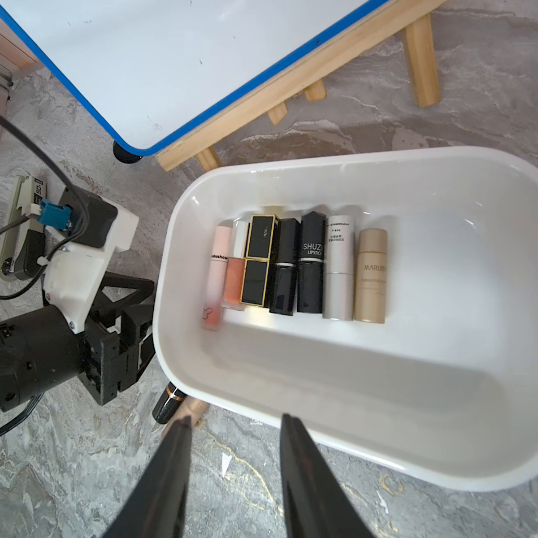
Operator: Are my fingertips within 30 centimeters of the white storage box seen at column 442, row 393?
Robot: yep
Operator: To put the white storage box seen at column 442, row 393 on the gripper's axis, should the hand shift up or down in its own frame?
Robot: down
